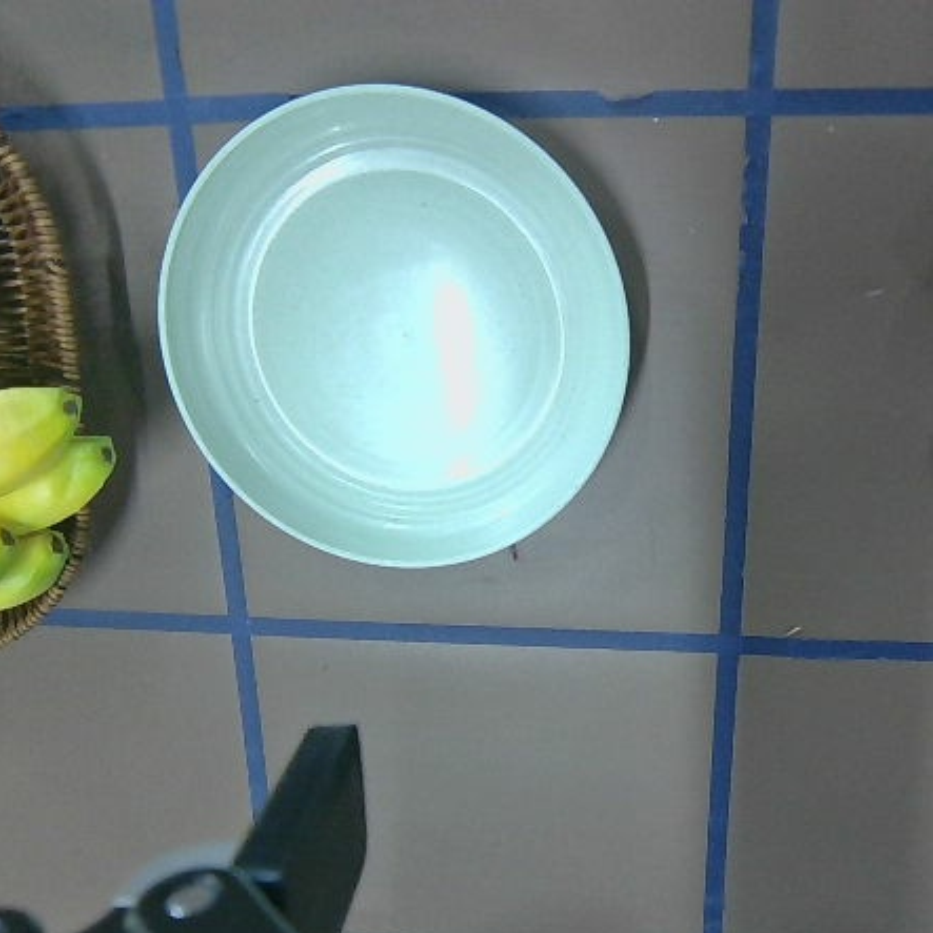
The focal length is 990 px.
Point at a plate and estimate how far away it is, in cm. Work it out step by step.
Position in the image: (392, 314)
Edge pixels: (393, 87), (393, 565)
Size in the image = 565 − 87 = 478 px
True size ≈ 19.5 cm
Distance = focal length × true size ÷ size in the image = 990 × 19.5 ÷ 478 = 40.4 cm
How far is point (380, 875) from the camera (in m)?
0.523
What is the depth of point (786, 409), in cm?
42.2
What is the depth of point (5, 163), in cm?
38.2
